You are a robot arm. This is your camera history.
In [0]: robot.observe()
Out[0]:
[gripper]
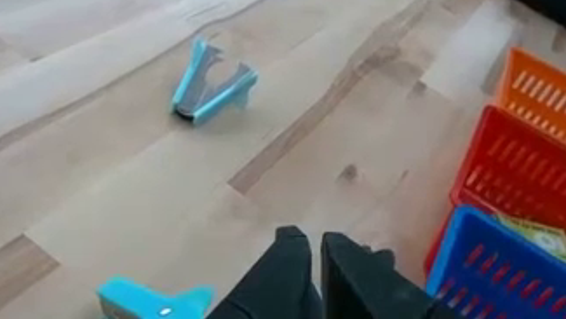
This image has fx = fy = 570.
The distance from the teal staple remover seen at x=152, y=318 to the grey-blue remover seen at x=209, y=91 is 18 centimetres.
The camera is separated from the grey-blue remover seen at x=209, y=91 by 36 centimetres.
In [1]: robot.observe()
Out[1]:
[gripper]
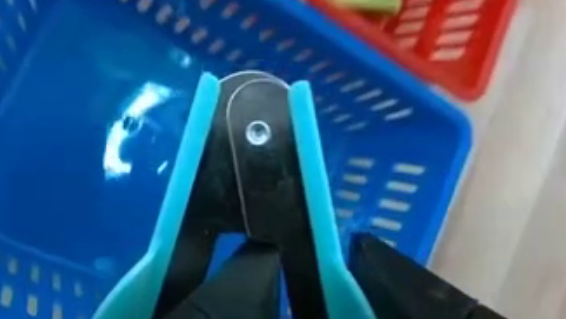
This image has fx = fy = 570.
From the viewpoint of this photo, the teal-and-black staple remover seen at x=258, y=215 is 10 centimetres away.
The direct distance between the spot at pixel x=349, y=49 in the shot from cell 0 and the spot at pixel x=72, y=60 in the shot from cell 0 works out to 22 centimetres.
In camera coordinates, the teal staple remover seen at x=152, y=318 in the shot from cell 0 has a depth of 21 centimetres.
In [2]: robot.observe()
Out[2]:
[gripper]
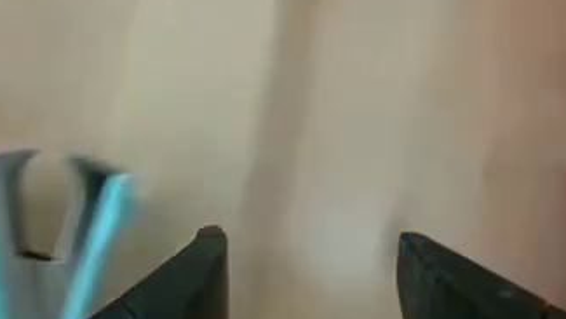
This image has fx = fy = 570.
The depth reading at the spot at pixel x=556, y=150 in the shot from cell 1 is 34 centimetres.
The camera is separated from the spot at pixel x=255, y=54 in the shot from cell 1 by 22 centimetres.
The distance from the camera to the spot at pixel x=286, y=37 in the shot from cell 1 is 20 centimetres.
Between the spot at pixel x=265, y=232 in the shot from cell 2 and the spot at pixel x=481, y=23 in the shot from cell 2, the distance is 13 centimetres.
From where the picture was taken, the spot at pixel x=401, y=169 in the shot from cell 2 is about 22 centimetres away.
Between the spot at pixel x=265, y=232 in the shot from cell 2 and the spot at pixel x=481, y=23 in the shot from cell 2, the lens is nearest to the spot at pixel x=265, y=232 in the shot from cell 2.
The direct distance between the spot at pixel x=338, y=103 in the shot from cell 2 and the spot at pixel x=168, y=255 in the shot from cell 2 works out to 9 centimetres.
